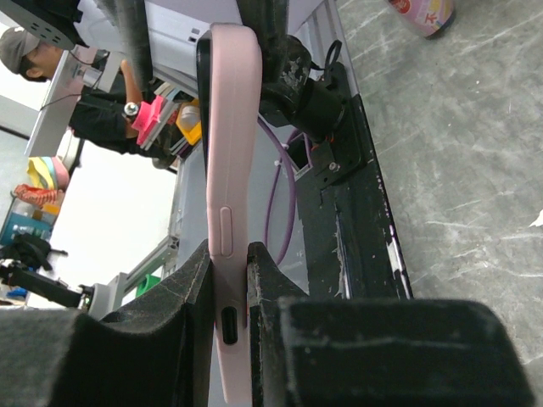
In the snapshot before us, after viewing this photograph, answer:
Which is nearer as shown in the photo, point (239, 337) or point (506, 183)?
point (239, 337)

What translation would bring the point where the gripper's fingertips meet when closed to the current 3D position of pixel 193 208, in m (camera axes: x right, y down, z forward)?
(-0.159, -0.008, 0.664)

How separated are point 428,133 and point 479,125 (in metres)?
0.05

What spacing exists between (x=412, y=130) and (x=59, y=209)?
2.79 meters

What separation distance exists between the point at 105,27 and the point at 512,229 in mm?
437

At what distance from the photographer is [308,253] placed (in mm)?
447

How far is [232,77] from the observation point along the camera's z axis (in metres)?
0.09

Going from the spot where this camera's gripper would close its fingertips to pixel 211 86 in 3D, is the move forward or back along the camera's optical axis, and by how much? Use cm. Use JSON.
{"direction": "back", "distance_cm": 5.4}

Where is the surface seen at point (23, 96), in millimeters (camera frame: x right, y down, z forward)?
(-2075, -897, 2926)

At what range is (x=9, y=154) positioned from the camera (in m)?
2.85

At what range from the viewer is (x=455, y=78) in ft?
1.23

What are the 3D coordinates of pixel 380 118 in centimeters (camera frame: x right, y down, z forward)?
(12.7, -10.0, 44.0)

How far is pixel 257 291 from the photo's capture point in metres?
0.09

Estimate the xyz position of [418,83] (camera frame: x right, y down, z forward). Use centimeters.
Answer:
(16.1, -13.2, 41.2)

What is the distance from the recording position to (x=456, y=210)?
322mm

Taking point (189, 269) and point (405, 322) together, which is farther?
point (189, 269)

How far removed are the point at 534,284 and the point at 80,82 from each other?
3.124ft

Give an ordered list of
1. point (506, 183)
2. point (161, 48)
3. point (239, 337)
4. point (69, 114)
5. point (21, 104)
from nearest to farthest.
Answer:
point (239, 337) → point (506, 183) → point (161, 48) → point (69, 114) → point (21, 104)

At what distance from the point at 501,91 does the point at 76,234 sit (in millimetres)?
2794

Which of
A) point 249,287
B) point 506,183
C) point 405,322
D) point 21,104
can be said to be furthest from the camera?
point 21,104

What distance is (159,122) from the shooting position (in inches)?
52.14

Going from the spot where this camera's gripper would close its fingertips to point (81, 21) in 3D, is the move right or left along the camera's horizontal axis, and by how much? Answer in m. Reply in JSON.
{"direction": "left", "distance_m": 0.195}

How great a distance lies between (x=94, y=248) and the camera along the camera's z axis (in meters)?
2.62

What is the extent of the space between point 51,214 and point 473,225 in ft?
9.70

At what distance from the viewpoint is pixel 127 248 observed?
9.058ft

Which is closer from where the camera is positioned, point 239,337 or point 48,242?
point 239,337

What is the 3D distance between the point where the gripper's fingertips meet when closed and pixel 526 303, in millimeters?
222
